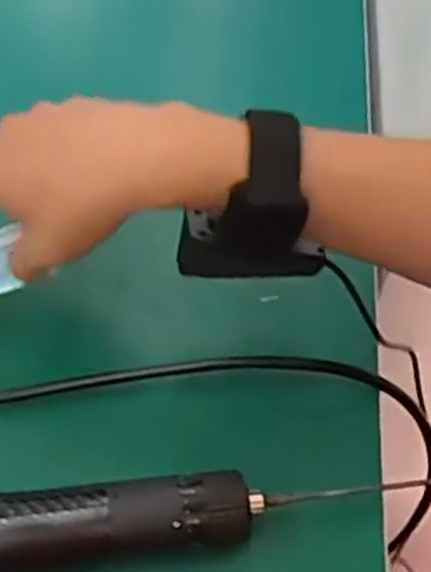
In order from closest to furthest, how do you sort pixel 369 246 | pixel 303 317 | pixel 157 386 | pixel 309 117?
pixel 369 246 < pixel 157 386 < pixel 303 317 < pixel 309 117

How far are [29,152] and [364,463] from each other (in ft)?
0.755

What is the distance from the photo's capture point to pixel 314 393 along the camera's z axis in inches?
16.81

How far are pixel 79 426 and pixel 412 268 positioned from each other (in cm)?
18.2

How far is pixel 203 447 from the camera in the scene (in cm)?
42.5

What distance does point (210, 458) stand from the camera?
0.426 m

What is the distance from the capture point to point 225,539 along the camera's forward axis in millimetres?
357

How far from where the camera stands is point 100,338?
487mm

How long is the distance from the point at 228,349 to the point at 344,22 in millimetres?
597

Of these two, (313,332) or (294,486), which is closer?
(294,486)

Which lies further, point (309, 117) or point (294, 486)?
point (309, 117)

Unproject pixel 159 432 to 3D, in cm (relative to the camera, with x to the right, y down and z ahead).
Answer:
(-3.0, 7.7, 42.2)

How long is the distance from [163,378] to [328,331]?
123mm

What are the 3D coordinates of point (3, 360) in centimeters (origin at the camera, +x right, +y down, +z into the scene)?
(-12.5, 4.4, 47.6)

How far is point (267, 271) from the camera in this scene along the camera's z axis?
41.9 centimetres

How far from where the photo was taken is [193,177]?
351 mm

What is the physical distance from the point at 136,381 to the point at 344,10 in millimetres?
670

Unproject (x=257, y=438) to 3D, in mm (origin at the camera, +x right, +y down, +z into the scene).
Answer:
(22, 81, 427)

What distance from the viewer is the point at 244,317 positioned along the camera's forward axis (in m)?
0.490

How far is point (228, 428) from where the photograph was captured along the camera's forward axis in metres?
0.426

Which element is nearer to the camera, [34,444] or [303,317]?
[34,444]

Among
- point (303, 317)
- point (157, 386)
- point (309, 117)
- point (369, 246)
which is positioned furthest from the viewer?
point (309, 117)

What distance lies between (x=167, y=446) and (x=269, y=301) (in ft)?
0.368
